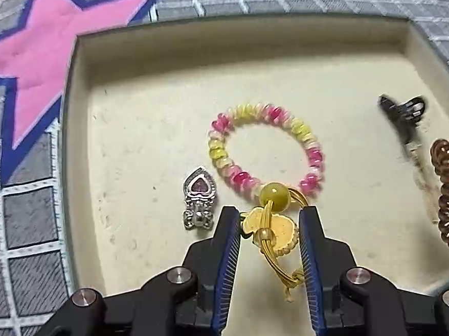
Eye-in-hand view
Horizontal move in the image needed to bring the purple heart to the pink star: left.
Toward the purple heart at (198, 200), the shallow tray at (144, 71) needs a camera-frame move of 0.051m right, 0.080m down and 0.045m back.
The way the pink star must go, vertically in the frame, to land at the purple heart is down.
